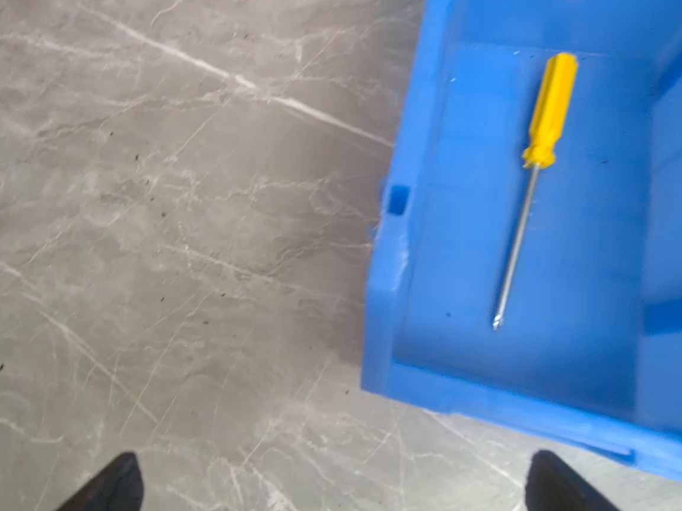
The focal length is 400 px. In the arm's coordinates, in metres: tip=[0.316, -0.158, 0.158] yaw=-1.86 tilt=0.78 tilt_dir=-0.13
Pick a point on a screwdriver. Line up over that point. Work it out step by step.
Screwdriver: at (539, 157)
Going straight down, the gripper lands at: (375, 421)
Error right in the picture ≈ 0.104 m
Error up in the picture ≈ 0.142 m
Picture right, in the arm's axes = (cos(yaw), sin(yaw)) = (cos(-1.86), sin(-1.86)) = (-0.285, -0.958)
Picture up, in the arm's axes = (-sin(yaw), cos(yaw)) = (0.958, -0.285)
Move = error right × picture right + error up × picture up = 0.104 × (-0.285, -0.958) + 0.142 × (0.958, -0.285) = (0.106, -0.140) m
New position = tip + move = (0.316, -0.158) + (0.106, -0.140) = (0.422, -0.298) m
Distance to move = √(0.106² + (-0.140)²) = 0.176 m
Lined up before the move (within 0.02 m)? 0.176 ≥ 0.02, so no
